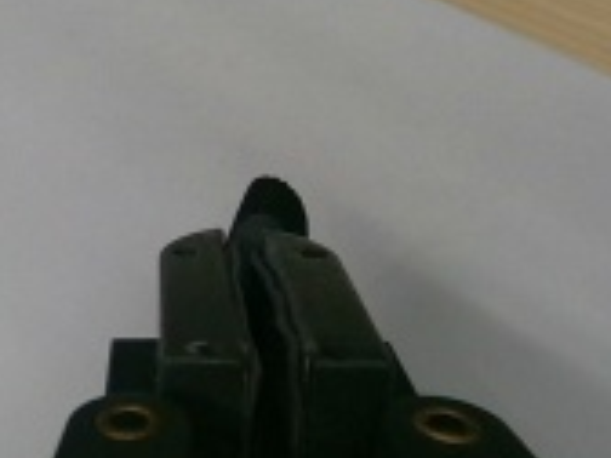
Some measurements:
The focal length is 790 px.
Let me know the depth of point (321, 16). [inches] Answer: 7.6 inches.
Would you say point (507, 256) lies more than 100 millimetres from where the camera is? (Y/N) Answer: Y.
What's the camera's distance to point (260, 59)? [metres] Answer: 0.188 metres.
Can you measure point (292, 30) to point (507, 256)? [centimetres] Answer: 7.3 centimetres.
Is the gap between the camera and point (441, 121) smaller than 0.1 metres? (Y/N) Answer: N.
